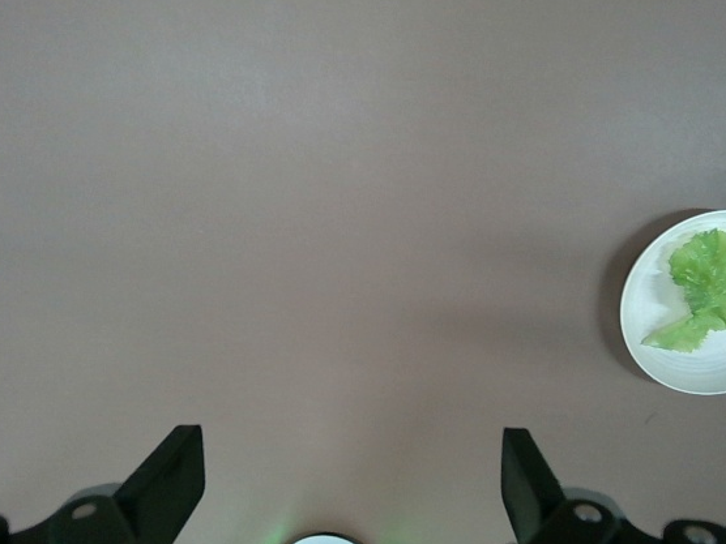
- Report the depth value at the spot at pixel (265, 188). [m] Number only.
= 0.609
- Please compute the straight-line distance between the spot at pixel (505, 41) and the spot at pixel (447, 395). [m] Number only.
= 0.431
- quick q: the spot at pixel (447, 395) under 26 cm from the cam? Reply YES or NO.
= NO
